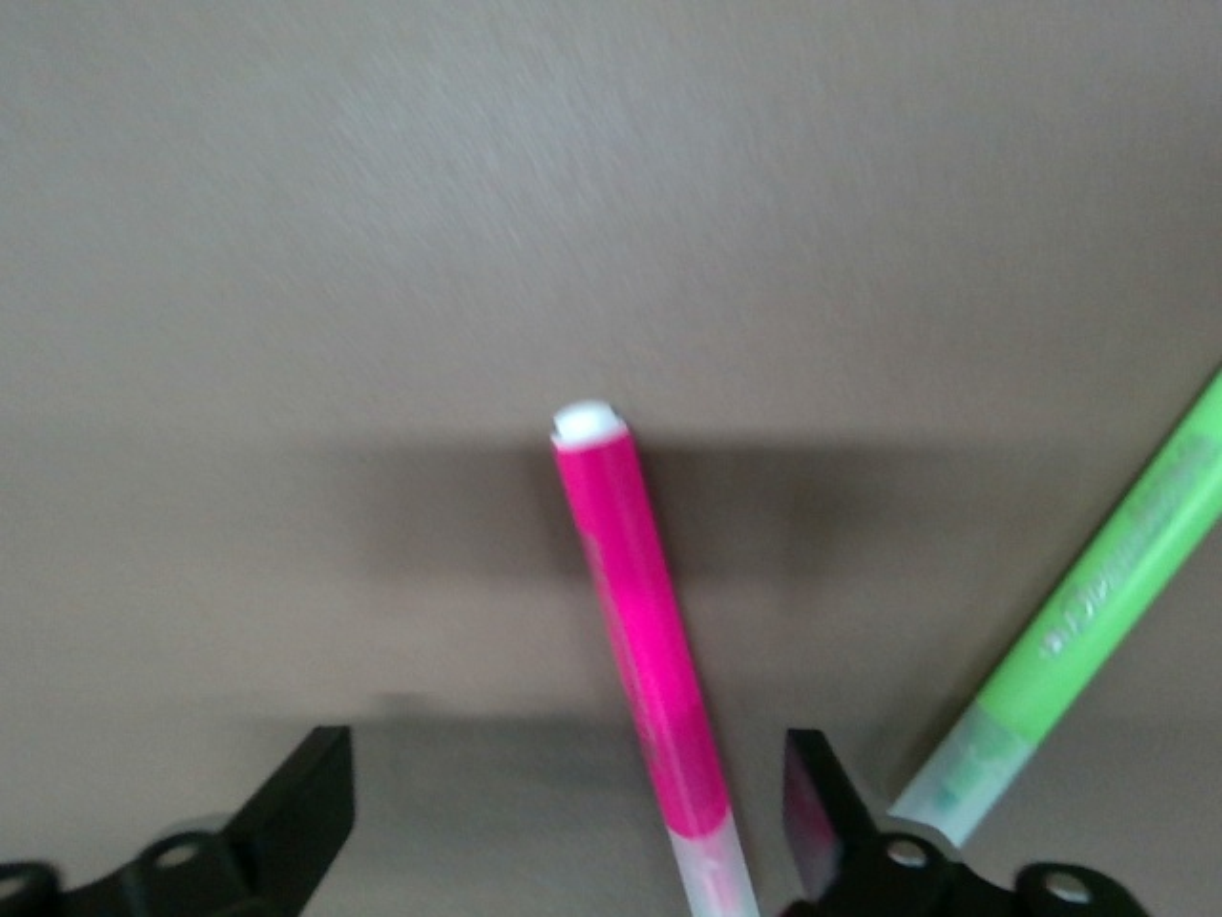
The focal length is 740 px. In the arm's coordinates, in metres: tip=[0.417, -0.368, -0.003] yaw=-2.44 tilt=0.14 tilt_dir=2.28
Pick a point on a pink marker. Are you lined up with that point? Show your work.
Pink marker: pixel (646, 650)
Where the gripper would land: (570, 746)
Gap right in the image: about 0.016 m
Gap up in the image: about 0.025 m
Image right, in the arm's axes = (cos(yaw), sin(yaw)) = (cos(-2.44), sin(-2.44)) = (-0.764, -0.645)
Image up, in the arm's axes = (-sin(yaw), cos(yaw)) = (0.645, -0.764)
Move = gap right * image right + gap up * image up = 0.016 * (-0.764, -0.645) + 0.025 * (0.645, -0.764) = (0.004, -0.029) m
Goal = tip + move = (0.417, -0.368) + (0.004, -0.029) = (0.421, -0.397) m
Distance to move = sqrt(0.004^2 + (-0.029)^2) = 0.029 m
Lined up (within 0.02 m)? 0.029 >= 0.02, so no
